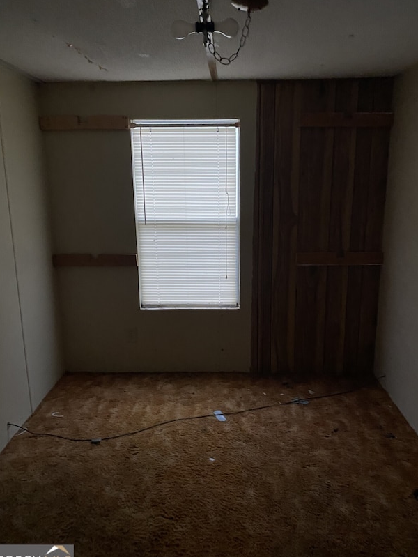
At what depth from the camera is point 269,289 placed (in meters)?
3.40

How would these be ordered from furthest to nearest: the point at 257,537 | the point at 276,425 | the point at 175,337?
the point at 175,337
the point at 276,425
the point at 257,537

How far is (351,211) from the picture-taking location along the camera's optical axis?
3.23m

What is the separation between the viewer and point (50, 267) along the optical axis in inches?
131

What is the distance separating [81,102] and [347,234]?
2415 millimetres

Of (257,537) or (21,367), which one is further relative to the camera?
(21,367)

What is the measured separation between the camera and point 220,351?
3.56 m

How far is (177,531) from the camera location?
1939 mm

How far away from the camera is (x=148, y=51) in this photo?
7.71ft

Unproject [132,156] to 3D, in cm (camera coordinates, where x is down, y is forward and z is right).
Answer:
(-101, 322, -64)

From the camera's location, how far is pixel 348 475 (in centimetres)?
230

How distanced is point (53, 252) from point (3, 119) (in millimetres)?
1144

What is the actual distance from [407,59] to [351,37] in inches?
25.6

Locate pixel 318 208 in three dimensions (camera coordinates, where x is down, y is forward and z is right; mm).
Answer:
(-578, 3243, 904)

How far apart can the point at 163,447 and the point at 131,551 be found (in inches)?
29.9

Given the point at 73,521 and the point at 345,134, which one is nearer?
the point at 73,521

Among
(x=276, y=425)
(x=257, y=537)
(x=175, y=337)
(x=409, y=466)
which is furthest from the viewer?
(x=175, y=337)

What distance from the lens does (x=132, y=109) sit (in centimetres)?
314

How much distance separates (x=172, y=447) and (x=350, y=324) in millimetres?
1847

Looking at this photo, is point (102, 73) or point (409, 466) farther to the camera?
point (102, 73)

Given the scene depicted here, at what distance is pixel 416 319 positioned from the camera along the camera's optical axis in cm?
270

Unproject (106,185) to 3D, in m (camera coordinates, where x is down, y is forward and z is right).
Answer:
(-0.78, 3.27, -0.86)

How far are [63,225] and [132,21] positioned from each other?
186cm
